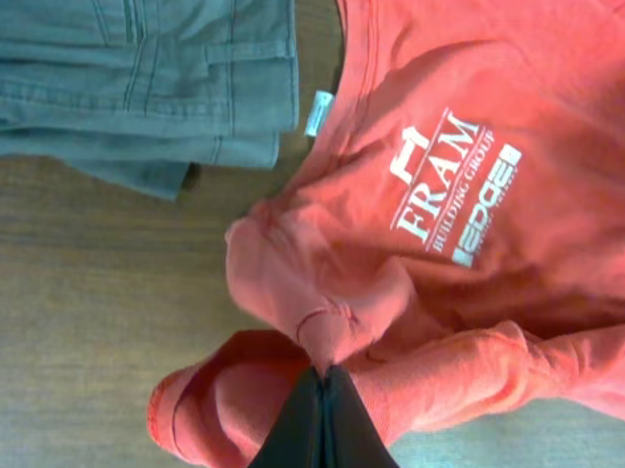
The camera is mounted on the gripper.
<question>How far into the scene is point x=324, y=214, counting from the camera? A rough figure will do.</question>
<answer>268 millimetres</answer>
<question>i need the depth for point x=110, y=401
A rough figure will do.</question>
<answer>240 millimetres</answer>
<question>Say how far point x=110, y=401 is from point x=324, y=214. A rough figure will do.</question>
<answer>161 millimetres</answer>
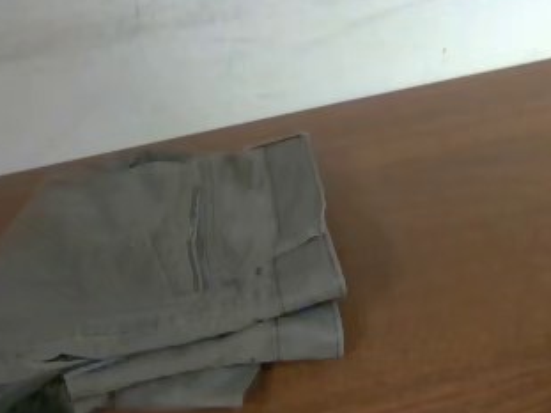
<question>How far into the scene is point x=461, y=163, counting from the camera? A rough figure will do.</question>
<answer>456 millimetres</answer>
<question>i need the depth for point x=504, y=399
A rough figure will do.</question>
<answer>271 millimetres</answer>
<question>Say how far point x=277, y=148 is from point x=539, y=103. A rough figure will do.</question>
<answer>251 millimetres</answer>
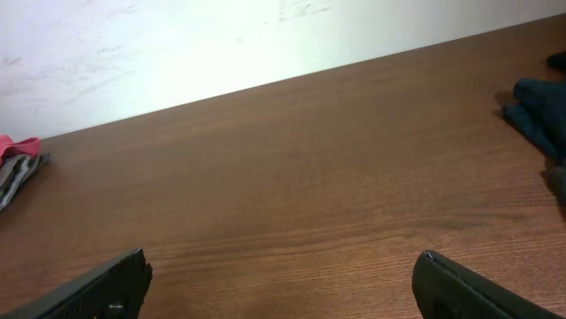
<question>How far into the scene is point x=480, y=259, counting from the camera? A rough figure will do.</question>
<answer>232 millimetres</answer>
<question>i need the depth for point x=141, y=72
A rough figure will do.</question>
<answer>590 millimetres</answer>
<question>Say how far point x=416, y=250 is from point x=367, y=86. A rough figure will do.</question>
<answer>326 millimetres</answer>
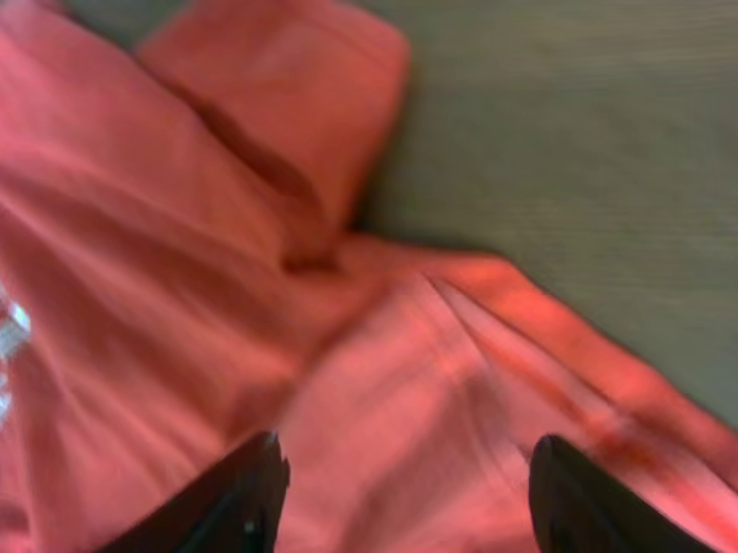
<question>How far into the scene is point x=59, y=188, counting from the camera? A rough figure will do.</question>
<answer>290 millimetres</answer>
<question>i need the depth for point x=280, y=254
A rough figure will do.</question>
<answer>235 millimetres</answer>
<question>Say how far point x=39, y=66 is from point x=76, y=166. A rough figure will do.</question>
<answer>74 millimetres</answer>
